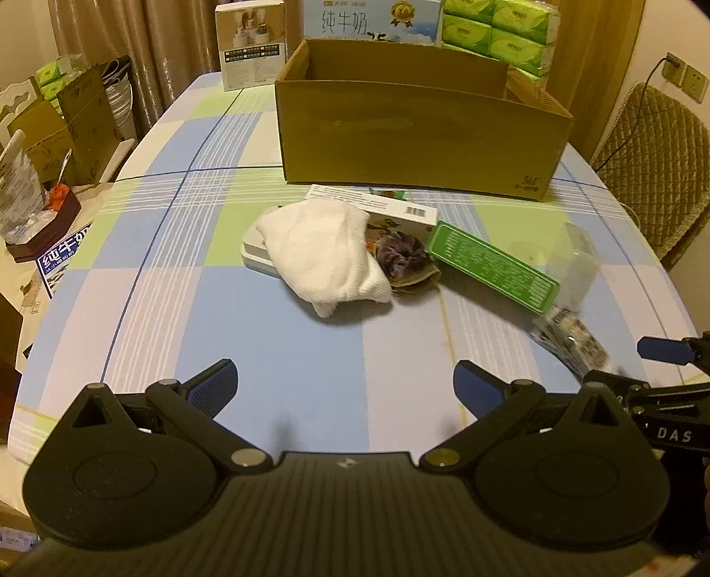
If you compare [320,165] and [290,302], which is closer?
[290,302]

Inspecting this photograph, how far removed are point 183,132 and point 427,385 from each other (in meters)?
0.529

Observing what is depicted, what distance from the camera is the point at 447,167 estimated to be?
35.7 cm

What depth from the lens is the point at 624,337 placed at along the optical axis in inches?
10.16

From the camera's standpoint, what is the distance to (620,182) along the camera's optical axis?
714mm

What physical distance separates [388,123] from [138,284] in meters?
0.302

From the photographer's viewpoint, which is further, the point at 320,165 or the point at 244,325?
the point at 320,165

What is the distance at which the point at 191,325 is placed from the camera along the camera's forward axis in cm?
26.0

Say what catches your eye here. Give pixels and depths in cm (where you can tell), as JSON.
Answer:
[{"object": "wall socket", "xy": [685, 80]}, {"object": "cardboard box", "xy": [422, 119], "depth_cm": 30.8}, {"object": "quilted chair", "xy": [656, 168]}, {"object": "tablecloth", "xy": [275, 337], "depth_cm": 25.8}]

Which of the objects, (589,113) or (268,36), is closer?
(268,36)

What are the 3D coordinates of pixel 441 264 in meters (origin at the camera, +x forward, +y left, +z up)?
(0.310, -0.091, 0.017)

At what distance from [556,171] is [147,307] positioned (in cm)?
59.3

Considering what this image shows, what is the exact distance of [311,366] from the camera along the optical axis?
0.244 m

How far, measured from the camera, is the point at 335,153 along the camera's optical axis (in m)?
0.349

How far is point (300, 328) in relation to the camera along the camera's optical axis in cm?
26.4

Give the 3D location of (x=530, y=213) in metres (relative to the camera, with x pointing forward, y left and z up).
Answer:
(0.372, -0.237, 0.088)

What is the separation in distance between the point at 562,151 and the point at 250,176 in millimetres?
393

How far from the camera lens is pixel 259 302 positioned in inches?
10.95
